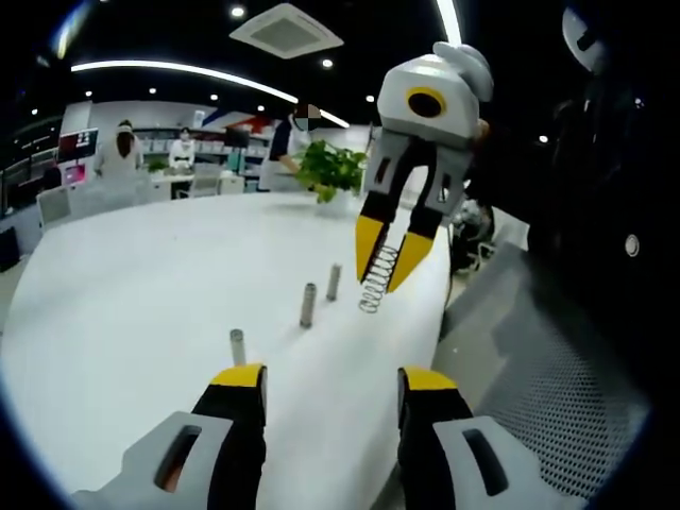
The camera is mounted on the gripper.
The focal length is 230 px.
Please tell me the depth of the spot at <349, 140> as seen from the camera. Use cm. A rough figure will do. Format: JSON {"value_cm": 438}
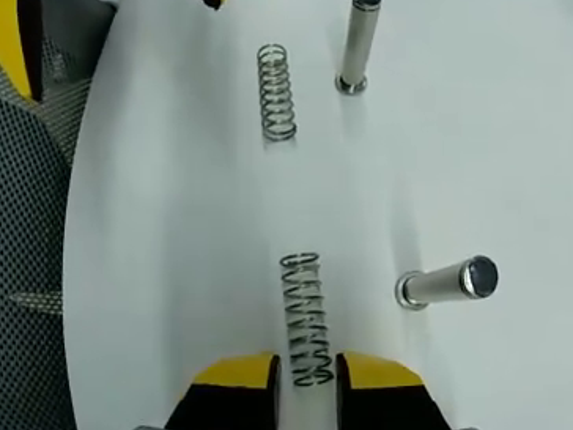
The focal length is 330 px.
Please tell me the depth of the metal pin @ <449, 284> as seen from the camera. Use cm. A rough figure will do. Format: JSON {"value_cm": 9}
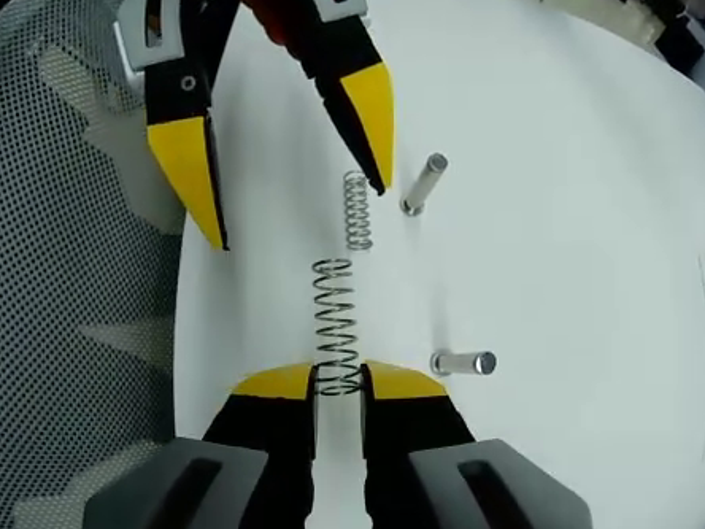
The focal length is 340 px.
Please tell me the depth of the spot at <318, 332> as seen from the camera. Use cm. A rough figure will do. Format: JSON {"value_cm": 20}
